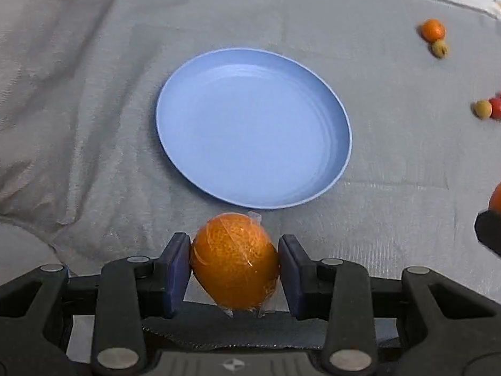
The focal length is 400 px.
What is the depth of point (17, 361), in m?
0.053
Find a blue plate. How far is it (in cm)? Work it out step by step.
Position in the image: (249, 124)
Opposite edges: (158, 97), (347, 160)
Apparent size = sqrt((347 - 158)**2 + (160 - 97)**2) = 199 px
Real size ~ 19.4 cm
Depth = focal length * real size / apparent size = 400 * 19.4 / 199 = 39.0 cm
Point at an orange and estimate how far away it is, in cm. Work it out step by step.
Position in the image: (235, 256)
Opposite edges: (204, 289), (267, 235)
Apparent size = sqrt((267 - 204)**2 + (289 - 235)**2) = 83 px
Real size ~ 2.9 cm
Depth = focal length * real size / apparent size = 400 * 2.9 / 83 = 14.0 cm
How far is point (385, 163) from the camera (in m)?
0.405
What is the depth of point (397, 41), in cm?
52.8
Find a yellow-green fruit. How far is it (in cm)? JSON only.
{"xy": [483, 109], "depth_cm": 46.5}
